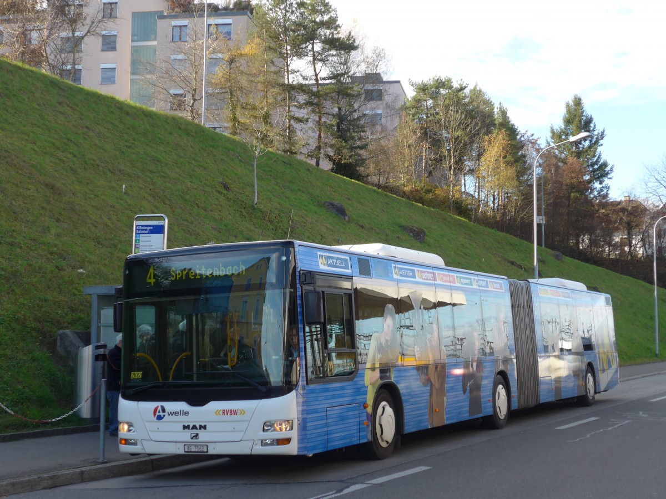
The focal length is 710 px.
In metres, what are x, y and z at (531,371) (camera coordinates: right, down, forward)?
(4.50, 2.75, 15.95)

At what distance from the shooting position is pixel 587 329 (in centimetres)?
1988

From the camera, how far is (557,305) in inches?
712

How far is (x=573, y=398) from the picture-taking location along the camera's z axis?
20.2 m

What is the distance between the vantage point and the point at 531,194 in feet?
230

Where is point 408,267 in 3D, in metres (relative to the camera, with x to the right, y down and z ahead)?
(1.23, 0.29, 11.53)

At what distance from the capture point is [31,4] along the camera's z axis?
126 ft

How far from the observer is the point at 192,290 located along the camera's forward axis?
8.70 m

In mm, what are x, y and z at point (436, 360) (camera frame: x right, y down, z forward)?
(1726, 1847, 11773)

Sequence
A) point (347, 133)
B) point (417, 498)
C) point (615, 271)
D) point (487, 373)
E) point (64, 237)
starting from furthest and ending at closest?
point (615, 271), point (347, 133), point (64, 237), point (487, 373), point (417, 498)

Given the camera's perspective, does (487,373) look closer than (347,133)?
Yes

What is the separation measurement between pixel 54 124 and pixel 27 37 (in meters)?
20.8

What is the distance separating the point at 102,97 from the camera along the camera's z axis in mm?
28391

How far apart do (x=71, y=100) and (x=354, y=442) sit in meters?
21.2

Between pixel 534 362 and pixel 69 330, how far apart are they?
10069 millimetres

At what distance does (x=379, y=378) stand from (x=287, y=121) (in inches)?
1479

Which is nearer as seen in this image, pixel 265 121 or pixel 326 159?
pixel 265 121

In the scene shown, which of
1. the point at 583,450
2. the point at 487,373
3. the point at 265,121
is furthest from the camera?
the point at 265,121

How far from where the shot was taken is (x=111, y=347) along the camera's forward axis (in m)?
12.7

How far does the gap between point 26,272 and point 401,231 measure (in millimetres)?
25883

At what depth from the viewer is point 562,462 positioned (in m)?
9.60

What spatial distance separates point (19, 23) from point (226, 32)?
20.8 m

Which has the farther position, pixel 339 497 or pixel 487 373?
pixel 487 373
